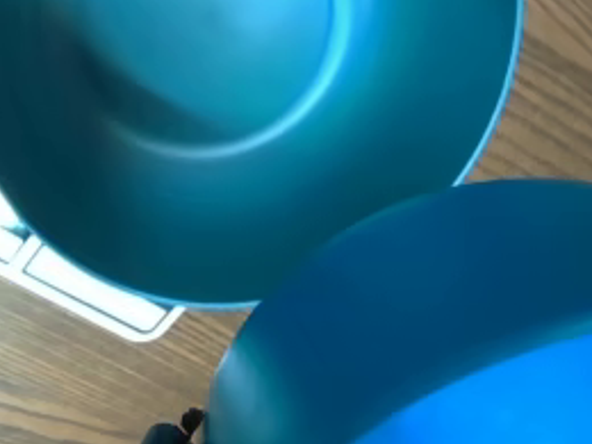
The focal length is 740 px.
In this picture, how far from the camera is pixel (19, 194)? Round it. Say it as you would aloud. twenty-one centimetres
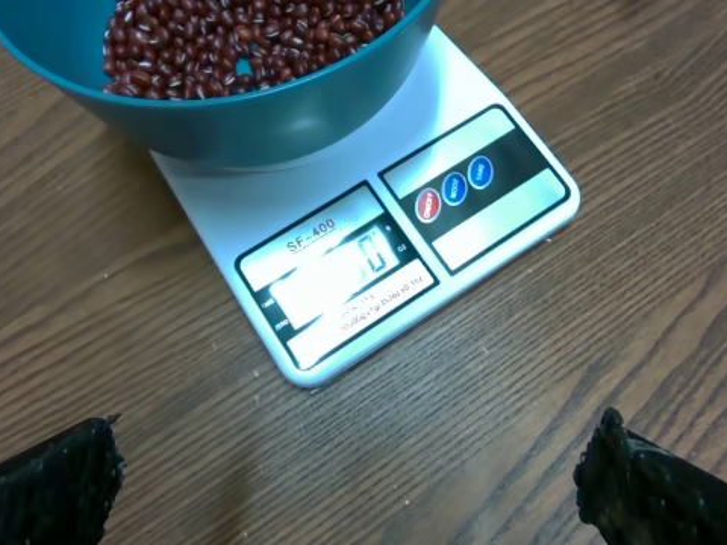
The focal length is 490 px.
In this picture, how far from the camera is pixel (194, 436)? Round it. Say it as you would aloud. twenty centimetres
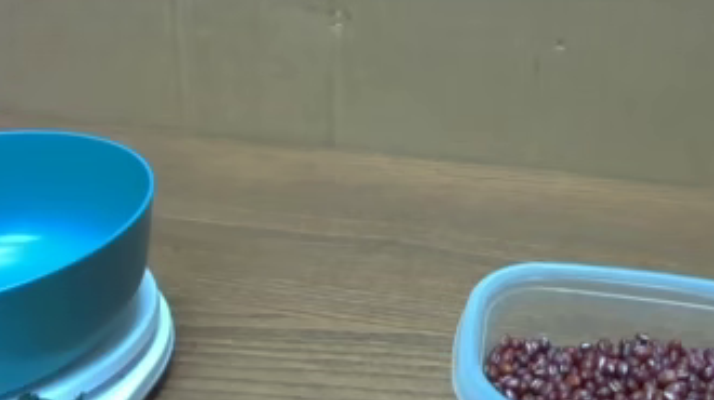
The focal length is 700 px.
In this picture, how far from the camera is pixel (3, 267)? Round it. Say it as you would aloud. forty centimetres
